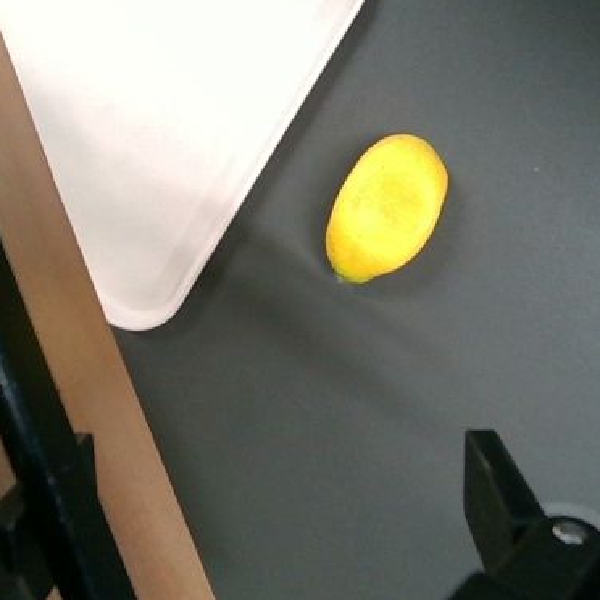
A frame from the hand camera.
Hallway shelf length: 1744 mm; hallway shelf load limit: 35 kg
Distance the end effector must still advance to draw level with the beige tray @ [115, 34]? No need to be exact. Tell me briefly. The beige tray @ [115, 34]: 9 inches.
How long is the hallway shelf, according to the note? 1744 mm
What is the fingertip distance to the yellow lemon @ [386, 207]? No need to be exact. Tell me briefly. It's 7 inches.
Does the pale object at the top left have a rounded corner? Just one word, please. Yes
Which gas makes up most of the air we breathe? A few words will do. Nitrogen
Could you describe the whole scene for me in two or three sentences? A yellow, lemon-like fruit lies on a dark grey surface, near a whitish tray with a rounded corner. A light brown strip that looks like wood runs along the left side. Black parts, probably of a gripper, poke in at the bottom left and bottom right.
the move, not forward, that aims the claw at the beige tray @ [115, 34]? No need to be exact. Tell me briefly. 4 inches left and 6 inches up.
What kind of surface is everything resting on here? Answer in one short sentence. Things are resting on a plain, dark grey surface.
